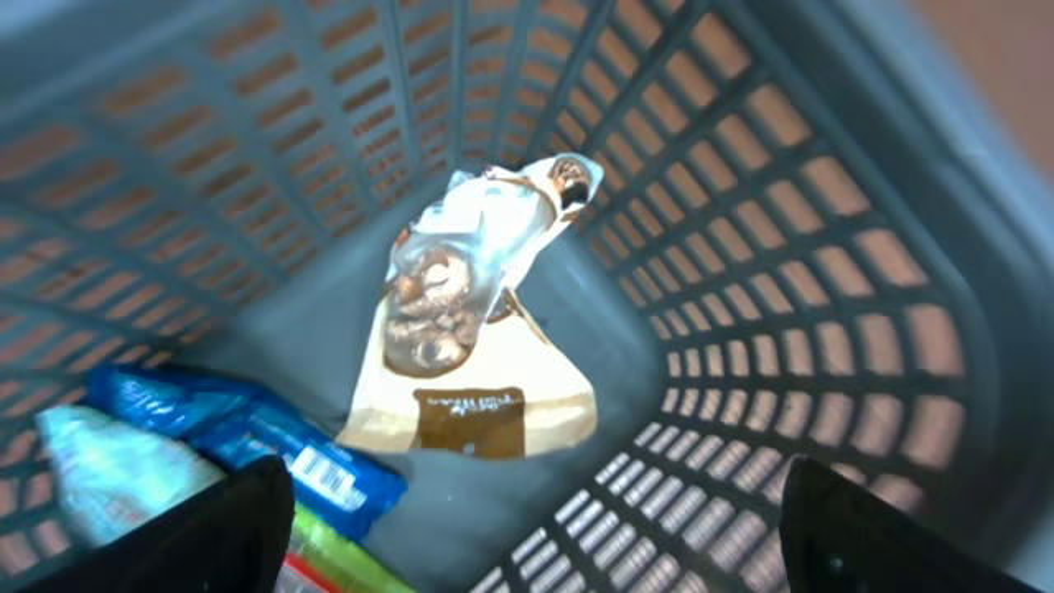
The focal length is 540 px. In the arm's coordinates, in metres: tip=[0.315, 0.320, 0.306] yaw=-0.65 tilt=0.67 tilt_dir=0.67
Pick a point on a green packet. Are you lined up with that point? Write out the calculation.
Green packet: pixel (331, 552)
Where the gripper would land if it went straight down: (451, 429)
Error right in the image ≈ -0.065 m
Error up in the image ≈ -0.075 m
Image right, in the arm's axes = (cos(yaw), sin(yaw)) = (cos(-0.65), sin(-0.65)) = (0.796, -0.605)
Image up, in the arm's axes = (-sin(yaw), cos(yaw)) = (0.605, 0.796)
Move = error right · image right + error up · image up = -0.065 · (0.796, -0.605) + (-0.075) · (0.605, 0.796) = (-0.097, -0.020) m
New position = tip + move = (0.315, 0.320) + (-0.097, -0.020) = (0.218, 0.300) m
Length of the move = √((-0.097)² + (-0.020)²) = 0.099 m
Lined up (within 0.02 m)? 0.099 ≥ 0.02, so no
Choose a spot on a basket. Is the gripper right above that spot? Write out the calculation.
Basket: pixel (788, 290)
Where the gripper would land if it went straight down: (451, 429)
Error right in the image ≈ 0.151 m
Error up in the image ≈ 0.069 m
Image right, in the arm's axes = (cos(yaw), sin(yaw)) = (cos(-0.65), sin(-0.65)) = (0.796, -0.605)
Image up, in the arm's axes = (-sin(yaw), cos(yaw)) = (0.605, 0.796)
Move = error right · image right + error up · image up = 0.151 · (0.796, -0.605) + 0.069 · (0.605, 0.796) = (0.162, -0.036) m
New position = tip + move = (0.315, 0.320) + (0.162, -0.036) = (0.477, 0.284) m
Length of the move = √(0.162² + (-0.036)²) = 0.166 m
Lined up (within 0.02 m)? 0.166 ≥ 0.02, so no
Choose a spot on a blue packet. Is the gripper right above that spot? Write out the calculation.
Blue packet: pixel (221, 412)
Where the gripper would land if it went straight down: (451, 429)
Error right in the image ≈ -0.132 m
Error up in the image ≈ 0.007 m
Image right, in the arm's axes = (cos(yaw), sin(yaw)) = (cos(-0.65), sin(-0.65)) = (0.796, -0.605)
Image up, in the arm's axes = (-sin(yaw), cos(yaw)) = (0.605, 0.796)
Move = error right · image right + error up · image up = -0.132 · (0.796, -0.605) + 0.007 · (0.605, 0.796) = (-0.101, 0.085) m
New position = tip + move = (0.315, 0.320) + (-0.101, 0.085) = (0.214, 0.405) m
Length of the move = √((-0.101)² + 0.085²) = 0.132 m
Lined up (within 0.02 m)? 0.132 ≥ 0.02, so no
